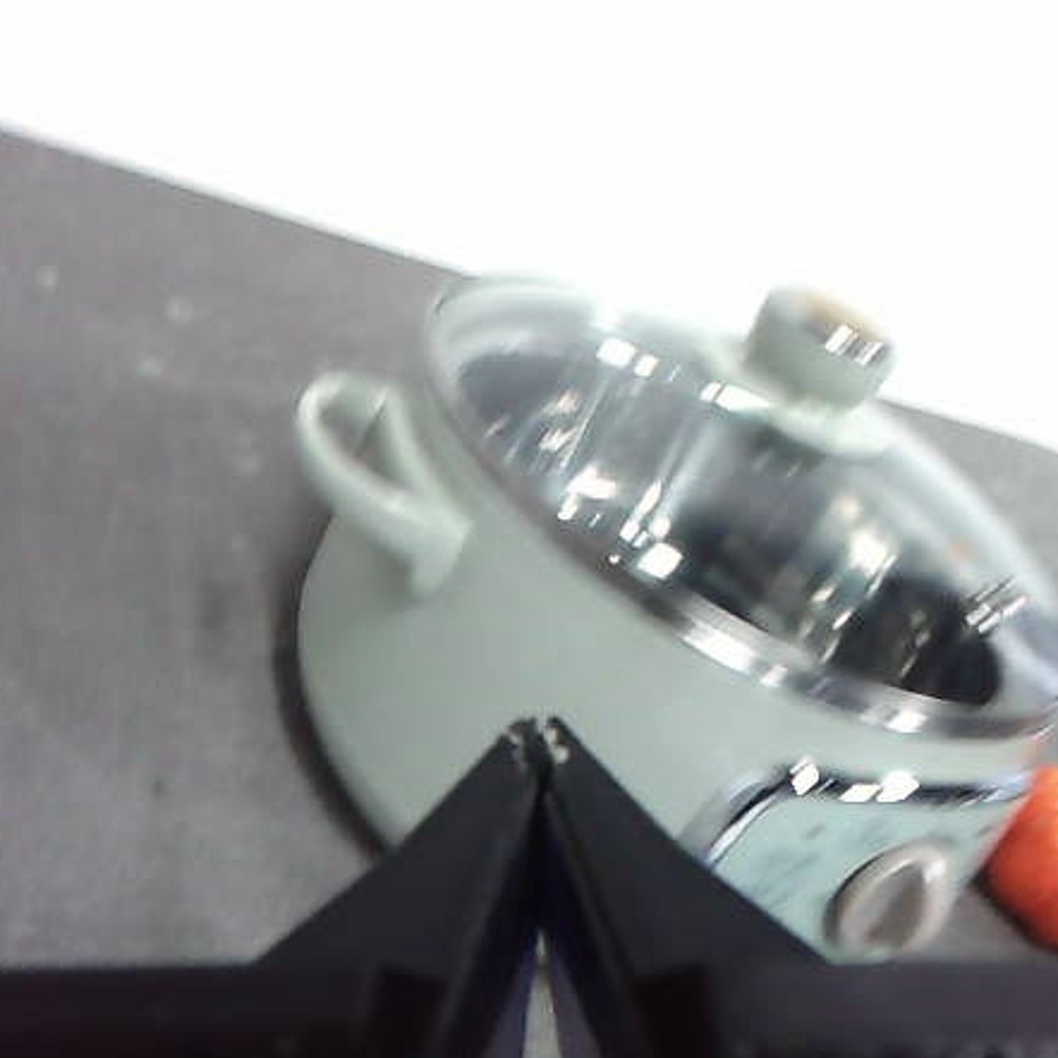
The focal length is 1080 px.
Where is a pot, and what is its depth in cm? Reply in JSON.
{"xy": [793, 676], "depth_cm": 26.7}
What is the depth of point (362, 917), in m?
0.09
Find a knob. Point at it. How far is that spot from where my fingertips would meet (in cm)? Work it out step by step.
Where the fingertips would meet: at (536, 754), depth ~ 13.3 cm
Knob: at (889, 906), depth ~ 29.5 cm
Ahead = object depth - fingertip depth = 29.5 - 13.3 = 16.2 cm
Right of the fingertips ~ 9.5 cm
Down from the fingertips ~ 7.4 cm
Distance = sqrt(ahead**2 + right**2 + down**2) = sqrt(16.2**2 + 9.5**2 + 7.4**2) = 20.2 cm
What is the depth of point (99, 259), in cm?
60.6
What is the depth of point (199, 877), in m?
0.32
